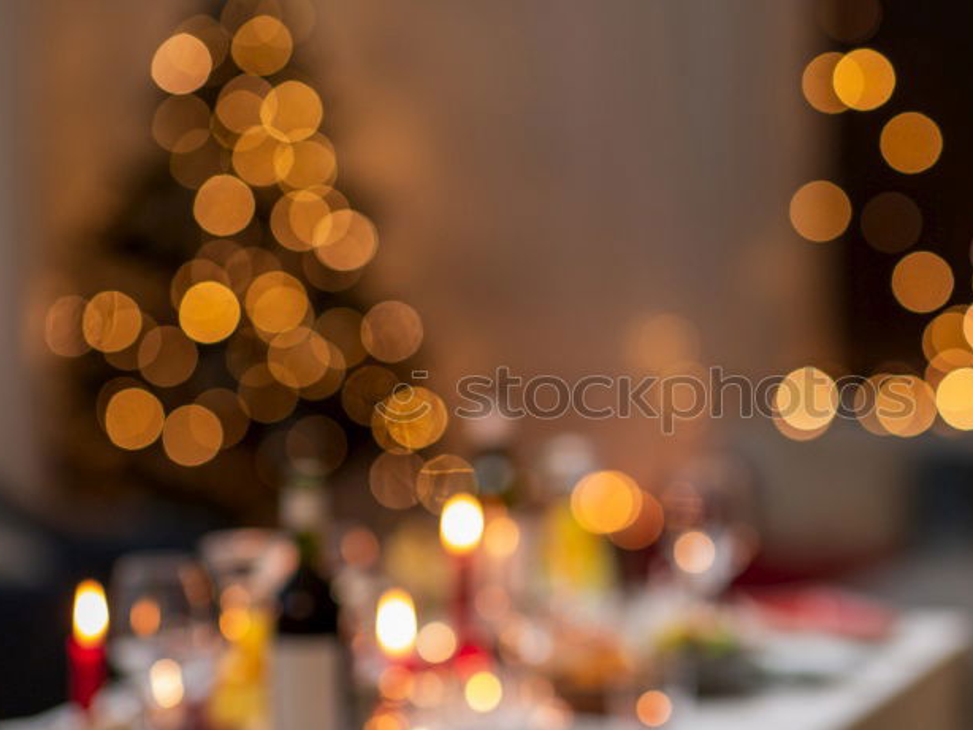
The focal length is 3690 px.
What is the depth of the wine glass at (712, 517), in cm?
464.3
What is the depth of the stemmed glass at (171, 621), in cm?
315.3
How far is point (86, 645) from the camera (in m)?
3.126
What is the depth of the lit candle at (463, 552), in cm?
389.4
